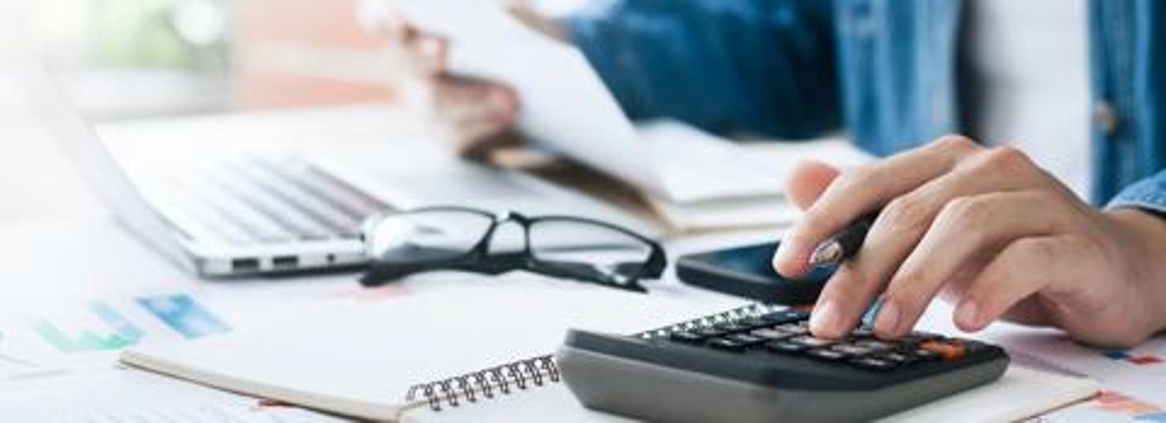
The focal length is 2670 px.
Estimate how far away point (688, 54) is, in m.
1.63
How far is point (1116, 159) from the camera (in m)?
1.44
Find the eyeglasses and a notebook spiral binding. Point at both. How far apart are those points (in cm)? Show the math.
Eyeglasses: pixel (508, 249), depth ≈ 117.1 cm
Notebook spiral binding: pixel (542, 368), depth ≈ 94.4 cm
Offset in the image plane ≈ 4.3 cm
Depth offset = 117.1 − 94.4 = 22.7 cm
Total distance = √(offset in the image plane² + depth offset²) = √(4.3² + 22.7²) = 23.1 cm
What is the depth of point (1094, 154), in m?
1.45
